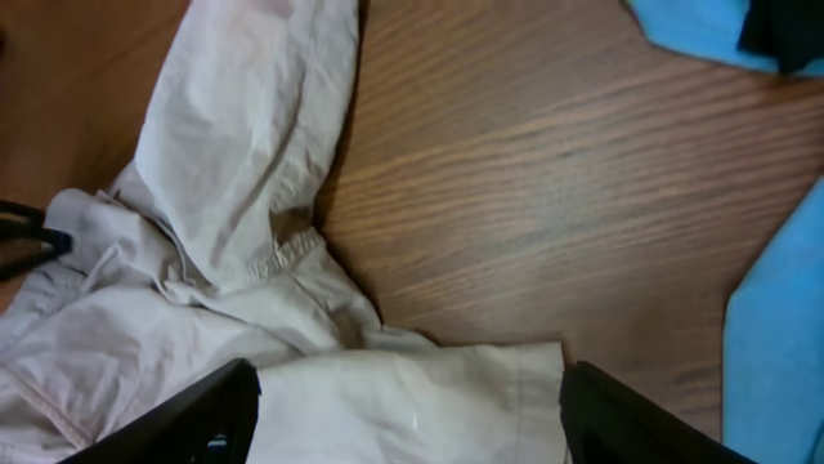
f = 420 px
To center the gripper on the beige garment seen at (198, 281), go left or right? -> left
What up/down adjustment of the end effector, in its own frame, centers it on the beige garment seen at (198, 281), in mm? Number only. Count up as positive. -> -94
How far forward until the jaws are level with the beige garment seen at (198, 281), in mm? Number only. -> 195
